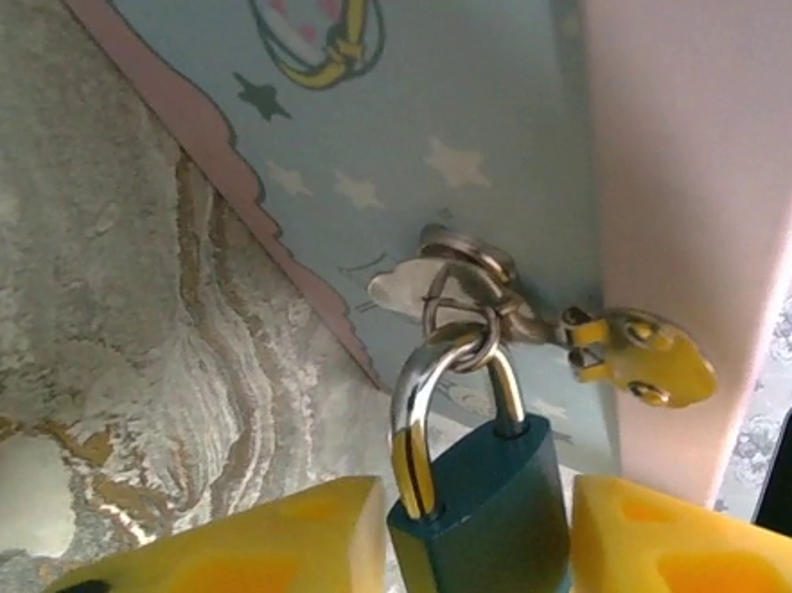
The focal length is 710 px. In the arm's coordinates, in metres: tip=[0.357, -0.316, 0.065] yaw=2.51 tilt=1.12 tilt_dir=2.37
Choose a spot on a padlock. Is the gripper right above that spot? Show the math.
Padlock: at (480, 531)
Spot straight below the gripper: (476, 514)
Offset right in the picture ≈ -0.007 m
Offset up in the picture ≈ 0.007 m (measured in the arm's xy plane; from this camera angle, the point appears below the landing spot)
Picture right, in the arm's axes = (cos(yaw), sin(yaw)) = (cos(2.51), sin(2.51)) = (-0.807, 0.590)
Picture up, in the arm's axes = (-sin(yaw), cos(yaw)) = (-0.590, -0.807)
Move = offset right × picture right + offset up × picture up = -0.007 × (-0.807, 0.590) + 0.007 × (-0.590, -0.807) = (0.002, -0.010) m
Target = tip + move = (0.357, -0.316) + (0.002, -0.010) = (0.359, -0.326) m
Length of the move = √(0.002² + (-0.010)²) = 0.010 m
Lined up (within 0.02 m)? 0.010 < 0.02, so yes
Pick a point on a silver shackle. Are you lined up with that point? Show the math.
Silver shackle: at (455, 342)
Spot straight below the gripper: (476, 514)
Offset right in the picture ≈ 0.004 m
Offset up in the picture ≈ 0.024 m
Picture right, in the arm's axes = (cos(yaw), sin(yaw)) = (cos(2.51), sin(2.51)) = (-0.807, 0.590)
Picture up, in the arm's axes = (-sin(yaw), cos(yaw)) = (-0.590, -0.807)
Move = offset right × picture right + offset up × picture up = 0.004 × (-0.807, 0.590) + 0.024 × (-0.590, -0.807) = (-0.017, -0.017) m
Target = tip + move = (0.357, -0.316) + (-0.017, -0.017) = (0.340, -0.333) m
Length of the move = √((-0.017)² + (-0.017)²) = 0.024 m
Lined up (within 0.02 m)? 0.024 ≥ 0.02, so no
